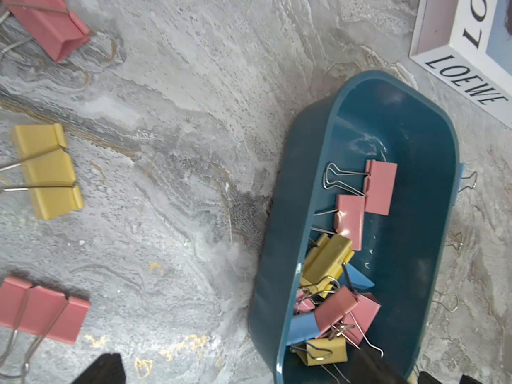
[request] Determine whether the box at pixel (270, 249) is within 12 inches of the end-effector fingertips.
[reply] yep
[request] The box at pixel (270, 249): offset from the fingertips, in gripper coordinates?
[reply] 1.1 inches to the right, 1.8 inches down, 4.9 inches forward
